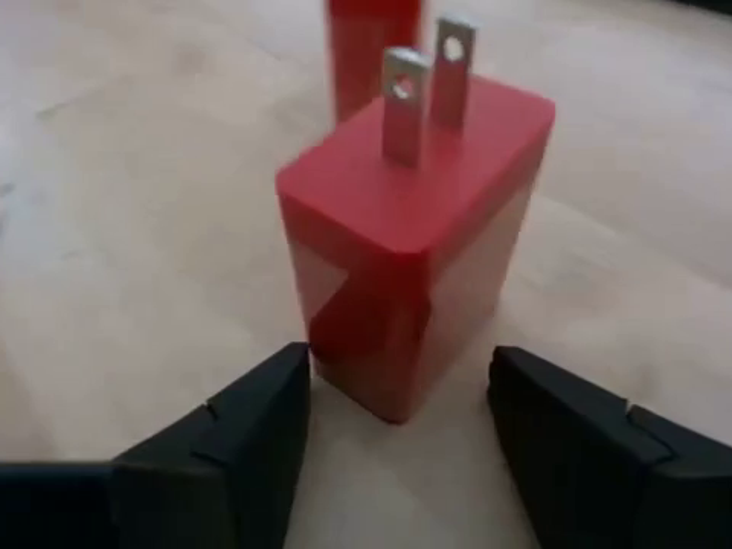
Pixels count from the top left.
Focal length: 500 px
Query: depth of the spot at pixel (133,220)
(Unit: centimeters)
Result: Around 14.7 centimeters.
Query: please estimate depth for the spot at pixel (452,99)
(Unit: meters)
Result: Approximately 0.078 meters.
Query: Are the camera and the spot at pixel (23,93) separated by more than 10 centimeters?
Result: yes
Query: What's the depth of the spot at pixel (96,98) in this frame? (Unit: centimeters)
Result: 19.6 centimeters or so.
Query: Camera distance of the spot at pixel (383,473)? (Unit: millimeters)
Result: Around 96 millimeters.
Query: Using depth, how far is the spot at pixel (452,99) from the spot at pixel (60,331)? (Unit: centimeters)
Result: My estimate is 10.8 centimeters.
